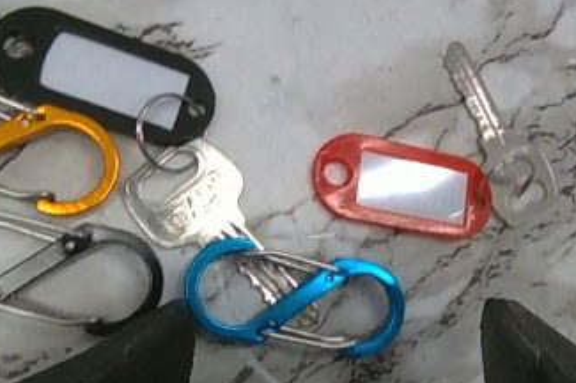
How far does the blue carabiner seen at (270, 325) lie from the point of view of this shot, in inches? 6.1 in
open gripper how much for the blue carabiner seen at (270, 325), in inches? 0.7 in
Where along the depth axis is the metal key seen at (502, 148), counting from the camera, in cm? 19.1 cm
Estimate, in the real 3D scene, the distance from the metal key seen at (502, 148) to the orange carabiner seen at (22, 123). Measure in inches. 4.7 in
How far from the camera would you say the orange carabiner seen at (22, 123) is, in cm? 14.3 cm
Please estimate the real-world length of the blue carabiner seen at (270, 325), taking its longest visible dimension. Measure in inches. 2.0 in
